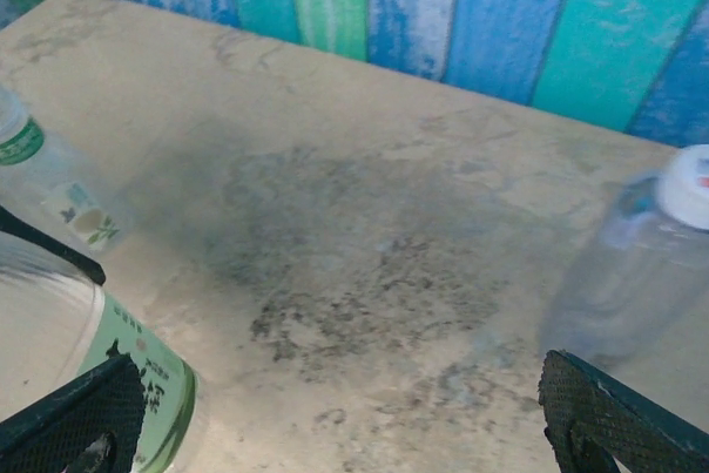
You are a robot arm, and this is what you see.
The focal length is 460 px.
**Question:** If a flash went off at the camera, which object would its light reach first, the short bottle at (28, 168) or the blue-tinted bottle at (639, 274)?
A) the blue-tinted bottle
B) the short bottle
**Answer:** A

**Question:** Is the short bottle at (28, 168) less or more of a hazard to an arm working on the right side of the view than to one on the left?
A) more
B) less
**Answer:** B

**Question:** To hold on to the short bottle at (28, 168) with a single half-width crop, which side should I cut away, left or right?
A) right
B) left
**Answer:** A

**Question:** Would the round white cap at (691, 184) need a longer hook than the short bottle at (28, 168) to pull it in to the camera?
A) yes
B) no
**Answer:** B

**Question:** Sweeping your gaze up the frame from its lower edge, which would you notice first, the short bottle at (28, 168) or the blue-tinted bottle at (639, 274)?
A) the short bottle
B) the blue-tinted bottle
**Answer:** B

